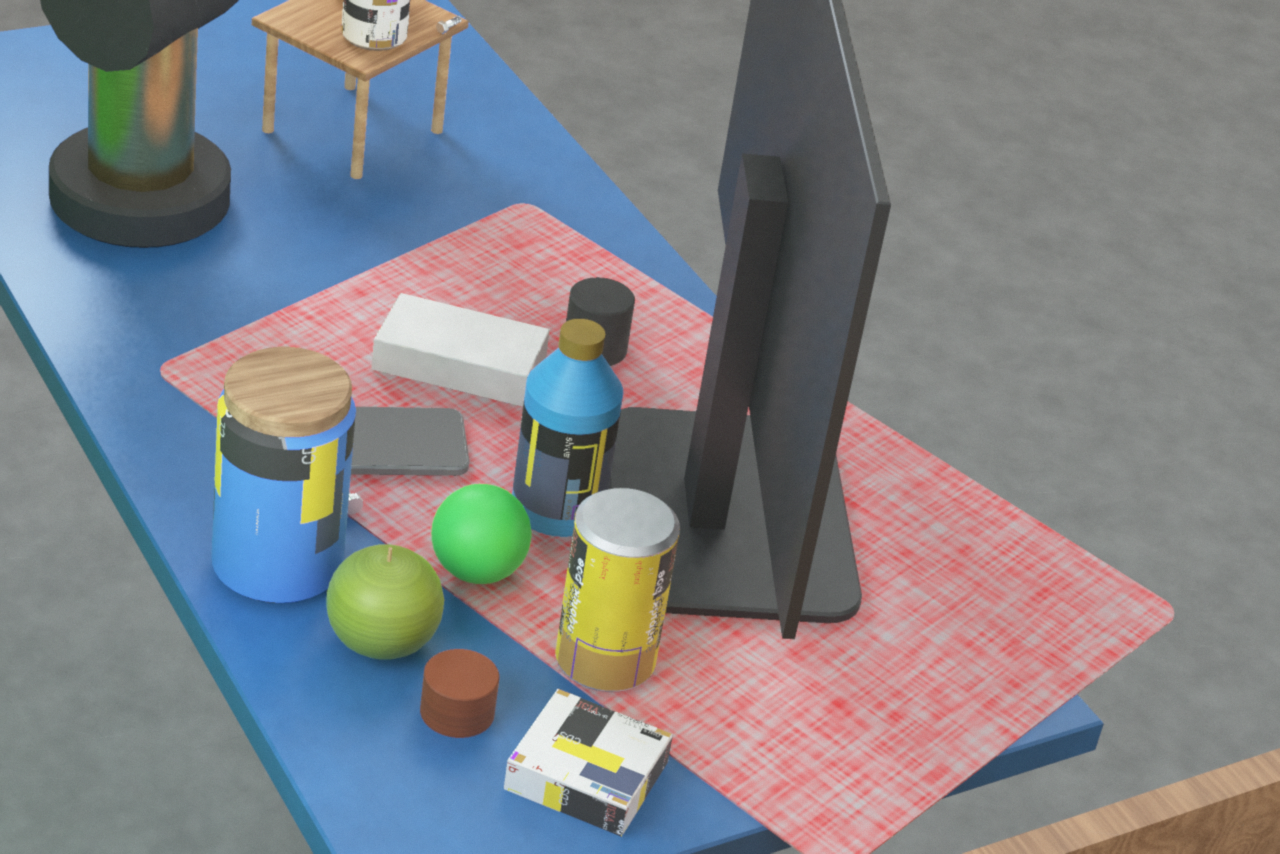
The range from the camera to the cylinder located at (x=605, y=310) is 6 feet.
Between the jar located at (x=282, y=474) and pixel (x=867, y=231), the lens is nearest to pixel (x=867, y=231).
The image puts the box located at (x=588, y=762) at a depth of 5 feet.
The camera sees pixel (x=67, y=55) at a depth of 7 feet.
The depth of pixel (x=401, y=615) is 5 feet.
